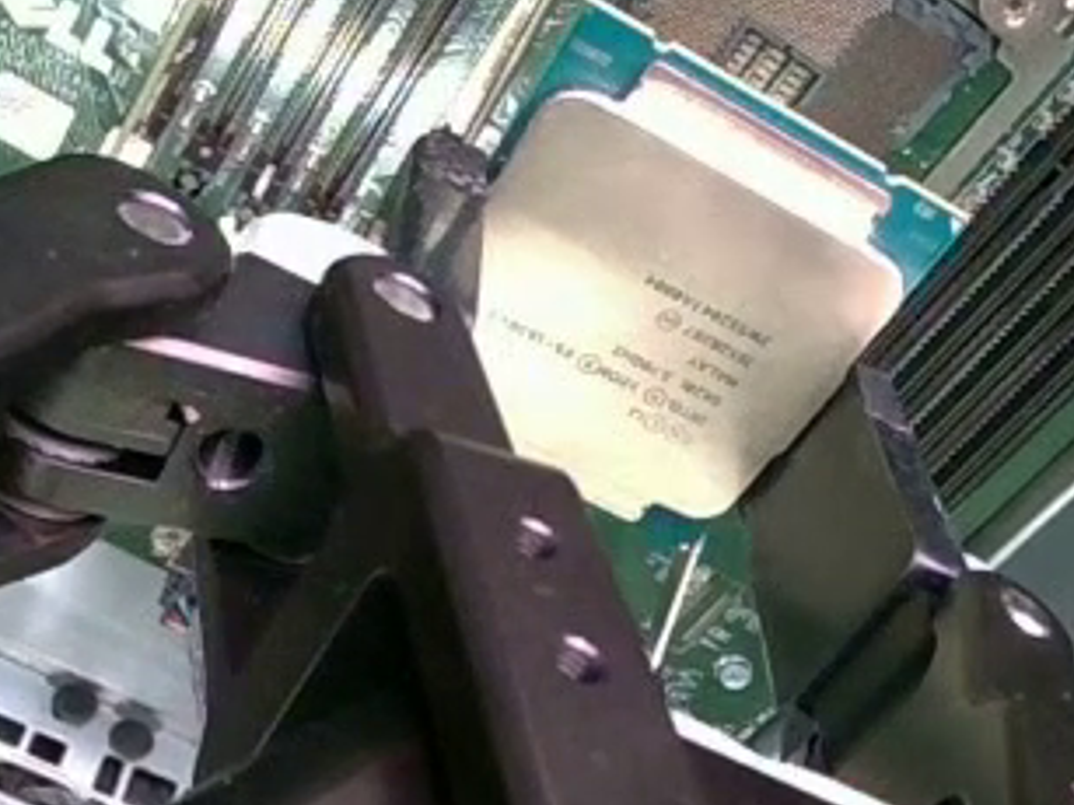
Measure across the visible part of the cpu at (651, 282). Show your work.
Actual span ≈ 4.3 cm
Opposite edges: (492, 190), (834, 388)
Span in pixels = √((834 − 492)² + (388 − 190)²) = 395 px
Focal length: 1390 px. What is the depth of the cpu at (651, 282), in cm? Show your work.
Distance = focal length × actual span ÷ span in pixels = 1390 × 4.3 ÷ 395 = 15.1 cm
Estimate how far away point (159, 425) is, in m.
0.103
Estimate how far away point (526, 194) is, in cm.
13.8
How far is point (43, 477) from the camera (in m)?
0.101
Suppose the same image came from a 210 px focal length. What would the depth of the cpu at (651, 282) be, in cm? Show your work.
Distance = focal length × actual span ÷ span in pixels = 210 × 4.3 ÷ 395 = 2.3 cm
